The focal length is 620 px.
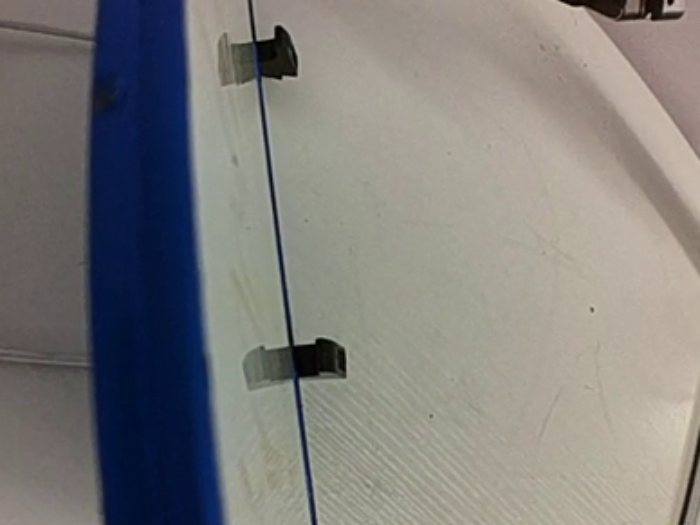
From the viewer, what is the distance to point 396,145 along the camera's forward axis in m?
0.345

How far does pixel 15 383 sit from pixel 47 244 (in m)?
0.056

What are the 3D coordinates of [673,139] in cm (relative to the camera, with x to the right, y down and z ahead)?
(35.3, -13.7, 60.0)

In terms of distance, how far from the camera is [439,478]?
28.2cm

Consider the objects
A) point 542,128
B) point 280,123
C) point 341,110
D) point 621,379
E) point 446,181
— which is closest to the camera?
point 280,123

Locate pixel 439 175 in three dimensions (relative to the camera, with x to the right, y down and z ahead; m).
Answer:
(0.052, -0.051, 0.356)

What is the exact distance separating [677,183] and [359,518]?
0.493 m

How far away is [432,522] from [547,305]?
16.3 centimetres

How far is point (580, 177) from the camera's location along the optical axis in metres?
0.448

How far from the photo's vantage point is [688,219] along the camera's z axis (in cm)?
55.0

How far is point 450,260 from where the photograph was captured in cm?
33.5

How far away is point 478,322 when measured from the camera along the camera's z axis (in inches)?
13.06

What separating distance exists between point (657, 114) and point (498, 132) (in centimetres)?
31.0

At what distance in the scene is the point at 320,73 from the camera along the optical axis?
334 mm

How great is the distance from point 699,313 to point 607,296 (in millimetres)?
160

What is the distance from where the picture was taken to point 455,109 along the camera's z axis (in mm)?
390

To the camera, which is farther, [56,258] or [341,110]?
[341,110]

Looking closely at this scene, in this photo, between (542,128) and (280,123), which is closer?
(280,123)

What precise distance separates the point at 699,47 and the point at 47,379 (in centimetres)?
68.2

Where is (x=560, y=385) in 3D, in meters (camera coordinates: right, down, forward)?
(0.128, 0.073, 0.353)

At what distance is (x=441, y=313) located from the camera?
1.046 ft

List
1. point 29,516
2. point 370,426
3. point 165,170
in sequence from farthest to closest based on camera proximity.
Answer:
point 370,426 > point 29,516 > point 165,170

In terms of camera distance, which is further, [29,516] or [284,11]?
[284,11]
